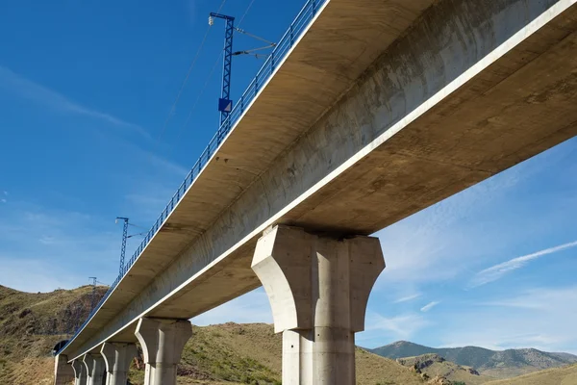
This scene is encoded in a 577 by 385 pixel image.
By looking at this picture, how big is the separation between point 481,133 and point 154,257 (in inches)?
713

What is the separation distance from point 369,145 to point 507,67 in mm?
3255

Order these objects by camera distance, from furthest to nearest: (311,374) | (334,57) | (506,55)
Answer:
(311,374)
(334,57)
(506,55)

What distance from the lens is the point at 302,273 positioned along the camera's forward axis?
14859mm

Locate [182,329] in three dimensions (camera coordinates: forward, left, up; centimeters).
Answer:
(3262, 596, -768)

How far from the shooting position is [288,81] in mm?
10828

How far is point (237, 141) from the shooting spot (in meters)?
13.4

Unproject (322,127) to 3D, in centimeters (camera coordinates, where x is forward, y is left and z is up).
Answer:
(1248, -73, 139)

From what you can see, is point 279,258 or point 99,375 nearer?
point 279,258

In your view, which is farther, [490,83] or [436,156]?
[436,156]

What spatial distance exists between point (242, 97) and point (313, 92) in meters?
2.61

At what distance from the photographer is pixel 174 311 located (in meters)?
30.4

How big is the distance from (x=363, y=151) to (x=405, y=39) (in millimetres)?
2291

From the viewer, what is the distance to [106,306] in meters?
38.6

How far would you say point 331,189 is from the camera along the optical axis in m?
12.6

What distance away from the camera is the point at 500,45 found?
308 inches

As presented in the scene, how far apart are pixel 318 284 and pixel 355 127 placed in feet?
16.6

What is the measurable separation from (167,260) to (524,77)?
1986cm

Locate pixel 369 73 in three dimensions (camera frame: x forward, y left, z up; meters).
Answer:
(10.64, -1.49, 2.17)

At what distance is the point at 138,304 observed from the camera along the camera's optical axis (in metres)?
33.4

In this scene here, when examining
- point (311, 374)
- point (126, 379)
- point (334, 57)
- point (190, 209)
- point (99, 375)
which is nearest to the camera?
point (334, 57)

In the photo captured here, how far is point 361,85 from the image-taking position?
1099 cm

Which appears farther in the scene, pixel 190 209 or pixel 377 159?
pixel 190 209
